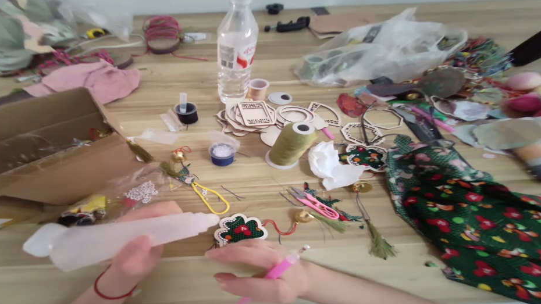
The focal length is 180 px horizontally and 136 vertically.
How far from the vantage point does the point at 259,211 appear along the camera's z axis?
0.296m

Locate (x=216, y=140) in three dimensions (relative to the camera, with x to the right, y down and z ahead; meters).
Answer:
(-0.090, -0.027, 0.298)

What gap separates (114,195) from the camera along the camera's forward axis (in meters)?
0.250

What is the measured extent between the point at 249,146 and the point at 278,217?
19.0cm

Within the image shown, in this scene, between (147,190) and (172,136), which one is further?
(172,136)

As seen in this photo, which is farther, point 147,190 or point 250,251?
point 147,190

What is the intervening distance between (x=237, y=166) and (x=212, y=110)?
20.4 cm

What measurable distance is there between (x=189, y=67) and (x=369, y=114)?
493 millimetres

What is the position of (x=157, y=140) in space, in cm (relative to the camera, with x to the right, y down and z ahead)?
(-23.6, -3.8, 34.8)

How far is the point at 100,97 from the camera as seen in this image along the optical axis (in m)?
0.373

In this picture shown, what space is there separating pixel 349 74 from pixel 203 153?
0.449m

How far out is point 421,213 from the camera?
0.341m

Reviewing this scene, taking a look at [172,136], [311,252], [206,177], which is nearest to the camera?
[311,252]

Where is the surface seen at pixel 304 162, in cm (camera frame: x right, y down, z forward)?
(6.2, 2.9, 37.8)

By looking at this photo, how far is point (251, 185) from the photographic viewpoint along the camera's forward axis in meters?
0.326

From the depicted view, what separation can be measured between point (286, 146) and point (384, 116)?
12.48 inches

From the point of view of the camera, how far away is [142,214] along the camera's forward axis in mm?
137

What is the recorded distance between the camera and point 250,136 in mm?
397

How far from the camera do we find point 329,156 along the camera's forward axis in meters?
0.365

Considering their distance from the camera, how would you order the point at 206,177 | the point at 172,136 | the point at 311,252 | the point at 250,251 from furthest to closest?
the point at 172,136
the point at 206,177
the point at 311,252
the point at 250,251

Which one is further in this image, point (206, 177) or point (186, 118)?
point (186, 118)

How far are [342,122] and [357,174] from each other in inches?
7.17

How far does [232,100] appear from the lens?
16.09 inches
